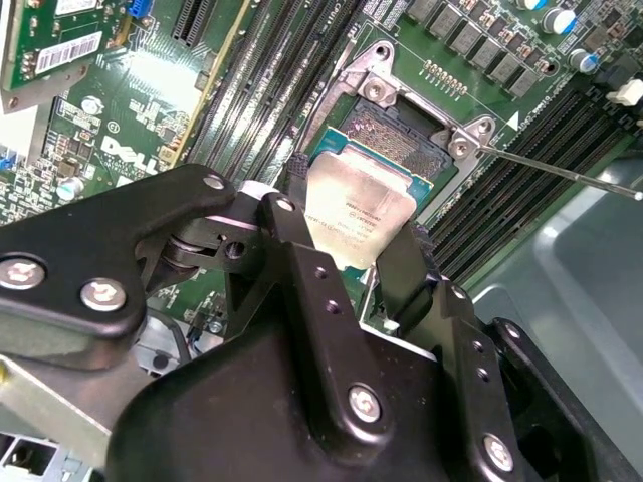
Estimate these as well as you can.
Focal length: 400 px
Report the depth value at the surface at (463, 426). Around 0.069 metres
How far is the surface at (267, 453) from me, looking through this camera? Around 0.055 metres
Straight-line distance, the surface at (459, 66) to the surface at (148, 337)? Around 0.252 metres
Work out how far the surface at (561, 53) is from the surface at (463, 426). Around 0.155 metres
